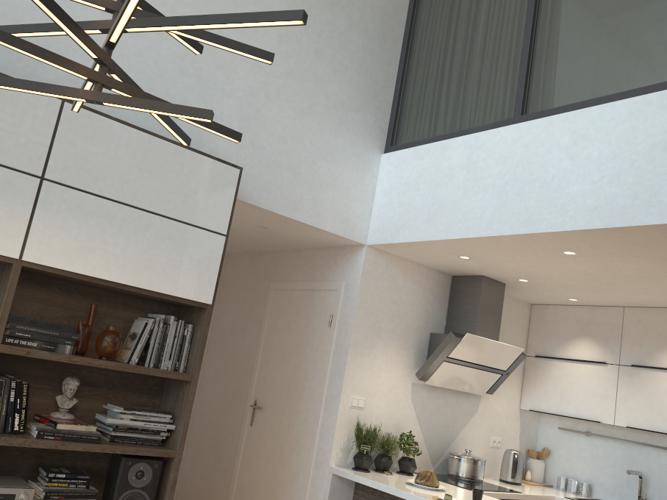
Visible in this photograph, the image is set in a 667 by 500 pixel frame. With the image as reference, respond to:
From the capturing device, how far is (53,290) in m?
3.32

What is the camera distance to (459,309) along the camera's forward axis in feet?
16.9

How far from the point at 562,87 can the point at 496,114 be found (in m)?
0.47

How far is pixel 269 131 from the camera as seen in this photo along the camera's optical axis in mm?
4223

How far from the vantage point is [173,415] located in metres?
3.51

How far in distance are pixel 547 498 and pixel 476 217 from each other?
243cm

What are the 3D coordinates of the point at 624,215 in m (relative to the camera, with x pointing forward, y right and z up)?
(3.26, 1.45, 0.17)

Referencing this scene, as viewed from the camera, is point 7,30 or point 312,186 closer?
point 7,30

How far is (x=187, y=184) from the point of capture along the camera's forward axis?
3.46m

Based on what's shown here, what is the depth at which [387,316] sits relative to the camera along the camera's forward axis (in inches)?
190

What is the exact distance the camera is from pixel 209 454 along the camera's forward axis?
559cm

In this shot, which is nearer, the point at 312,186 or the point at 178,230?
the point at 178,230

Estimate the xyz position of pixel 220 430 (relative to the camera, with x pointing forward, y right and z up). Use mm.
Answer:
(5562, -966, -1540)

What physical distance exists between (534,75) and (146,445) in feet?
10.1

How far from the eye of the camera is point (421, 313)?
199 inches

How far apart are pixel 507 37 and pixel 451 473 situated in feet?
10.4

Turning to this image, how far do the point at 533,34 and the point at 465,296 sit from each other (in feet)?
6.64

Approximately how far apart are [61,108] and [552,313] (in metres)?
4.39

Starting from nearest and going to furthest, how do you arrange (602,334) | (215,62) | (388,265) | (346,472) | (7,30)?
(7,30) → (215,62) → (346,472) → (388,265) → (602,334)

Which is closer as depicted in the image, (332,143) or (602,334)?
(332,143)

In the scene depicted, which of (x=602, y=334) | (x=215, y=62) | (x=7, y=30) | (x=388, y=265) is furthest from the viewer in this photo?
(x=602, y=334)

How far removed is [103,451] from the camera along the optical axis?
10.3 ft

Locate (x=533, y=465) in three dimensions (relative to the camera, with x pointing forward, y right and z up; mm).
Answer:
(5700, 1742, -1880)
